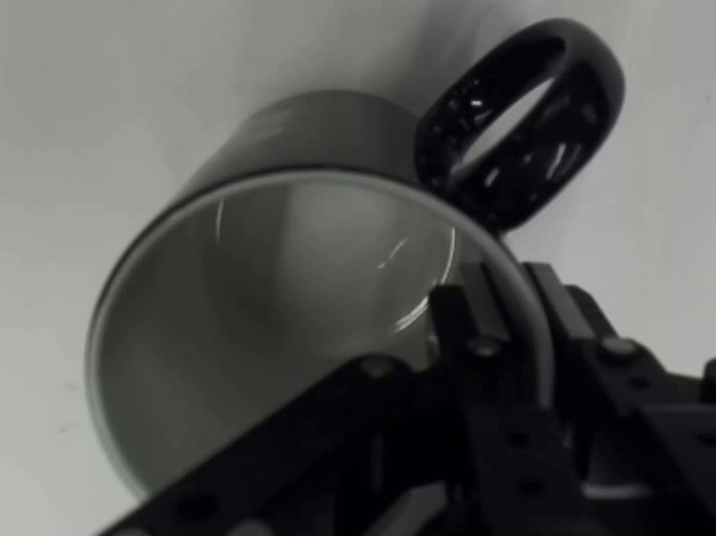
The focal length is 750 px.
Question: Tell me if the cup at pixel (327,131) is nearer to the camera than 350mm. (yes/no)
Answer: yes

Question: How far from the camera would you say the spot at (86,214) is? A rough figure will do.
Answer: The camera is 227mm from the spot at (86,214).

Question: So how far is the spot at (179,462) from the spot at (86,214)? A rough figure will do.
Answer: It comes to 99mm.

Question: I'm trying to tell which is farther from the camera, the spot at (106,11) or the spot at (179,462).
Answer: The spot at (106,11) is the more distant one.

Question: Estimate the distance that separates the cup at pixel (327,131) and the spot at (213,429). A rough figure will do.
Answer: roughly 73mm

